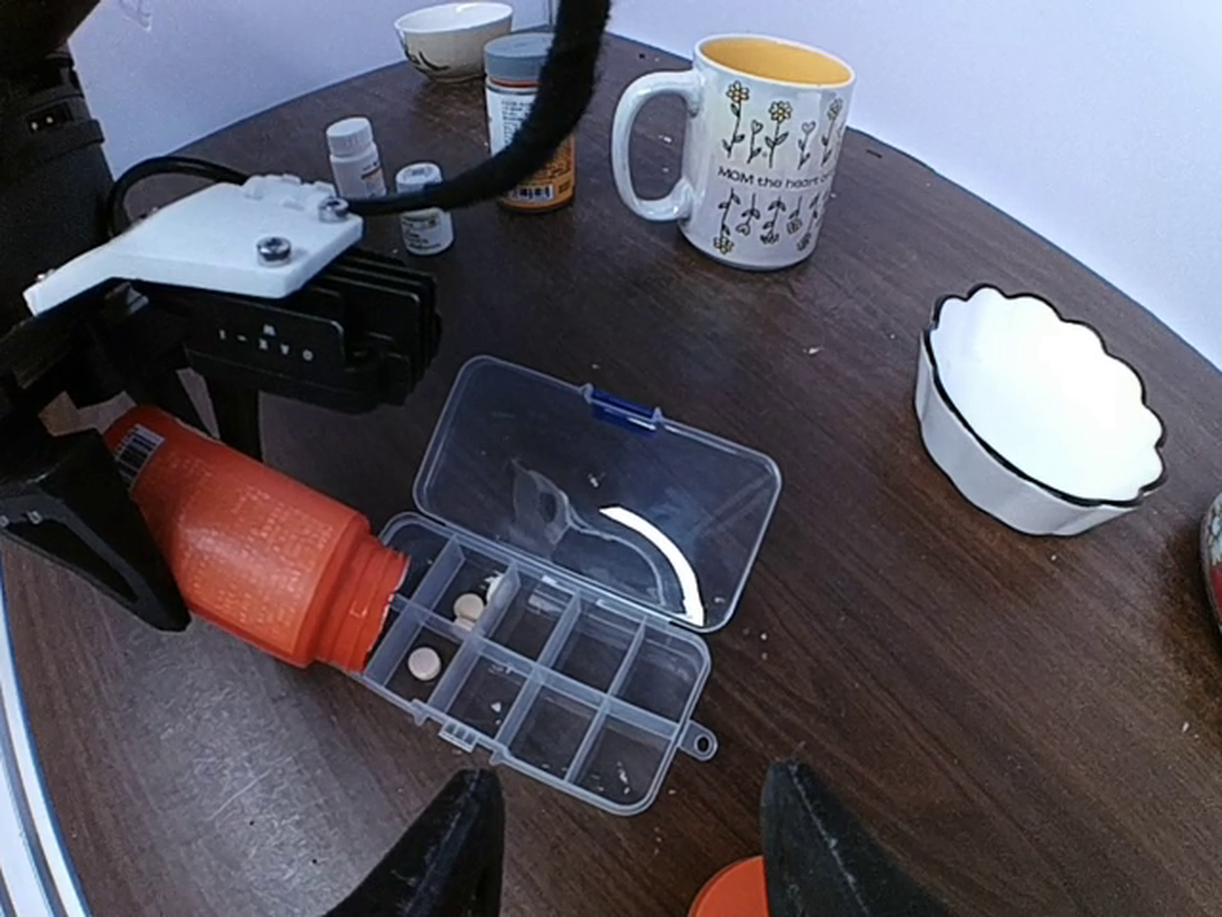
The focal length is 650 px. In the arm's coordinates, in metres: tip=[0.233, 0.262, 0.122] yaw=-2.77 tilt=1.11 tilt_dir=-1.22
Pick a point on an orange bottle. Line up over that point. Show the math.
Orange bottle: pixel (273, 562)
Spot straight below the gripper: (621, 854)
Error right in the picture ~ -0.096 m
Error up in the picture ~ 0.063 m
Picture right, in the arm's axes = (cos(yaw), sin(yaw)) = (cos(-2.77), sin(-2.77)) = (-0.932, -0.363)
Picture up, in the arm's axes = (-sin(yaw), cos(yaw)) = (0.363, -0.932)
Move = error right * picture right + error up * picture up = -0.096 * (-0.932, -0.363) + 0.063 * (0.363, -0.932) = (0.112, -0.024) m
Goal = tip + move = (0.233, 0.262) + (0.112, -0.024) = (0.345, 0.238) m
Distance to move = sqrt(0.112**2 + (-0.024)**2) = 0.115 m
Lined up before the move (within 0.02 m)? 0.115 >= 0.02, so no
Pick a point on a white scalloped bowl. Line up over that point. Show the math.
White scalloped bowl: pixel (1041, 428)
Spot straight below the gripper: (621, 854)
Error right in the picture ~ 0.219 m
Error up in the picture ~ 0.174 m
Picture right, in the arm's axes = (cos(yaw), sin(yaw)) = (cos(-2.77), sin(-2.77)) = (-0.932, -0.363)
Picture up, in the arm's axes = (-sin(yaw), cos(yaw)) = (0.363, -0.932)
Move = error right * picture right + error up * picture up = 0.219 * (-0.932, -0.363) + 0.174 * (0.363, -0.932) = (-0.141, -0.242) m
Goal = tip + move = (0.233, 0.262) + (-0.141, -0.242) = (0.092, 0.020) m
Distance to move = sqrt((-0.141)**2 + (-0.242)**2) = 0.280 m
Lined up before the move (within 0.02 m)? 0.280 >= 0.02, so no
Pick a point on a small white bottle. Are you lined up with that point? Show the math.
Small white bottle: pixel (350, 138)
Spot straight below the gripper: (621, 854)
Error right in the picture ~ -0.172 m
Error up in the picture ~ 0.371 m
Picture right, in the arm's axes = (cos(yaw), sin(yaw)) = (cos(-2.77), sin(-2.77)) = (-0.932, -0.363)
Picture up, in the arm's axes = (-sin(yaw), cos(yaw)) = (0.363, -0.932)
Move = error right * picture right + error up * picture up = -0.172 * (-0.932, -0.363) + 0.371 * (0.363, -0.932) = (0.295, -0.283) m
Goal = tip + move = (0.233, 0.262) + (0.295, -0.283) = (0.528, -0.021) m
Distance to move = sqrt(0.295**2 + (-0.283)**2) = 0.409 m
Lined up (within 0.02 m)? 0.409 >= 0.02, so no
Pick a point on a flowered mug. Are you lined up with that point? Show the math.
Flowered mug: pixel (766, 96)
Spot straight below the gripper: (621, 854)
Error right in the picture ~ 0.070 m
Error up in the picture ~ 0.288 m
Picture right, in the arm's axes = (cos(yaw), sin(yaw)) = (cos(-2.77), sin(-2.77)) = (-0.932, -0.363)
Picture up, in the arm's axes = (-sin(yaw), cos(yaw)) = (0.363, -0.932)
Move = error right * picture right + error up * picture up = 0.070 * (-0.932, -0.363) + 0.288 * (0.363, -0.932) = (0.039, -0.294) m
Goal = tip + move = (0.233, 0.262) + (0.039, -0.294) = (0.272, -0.032) m
Distance to move = sqrt(0.039**2 + (-0.294)**2) = 0.297 m
Lined up (within 0.02 m)? 0.297 >= 0.02, so no
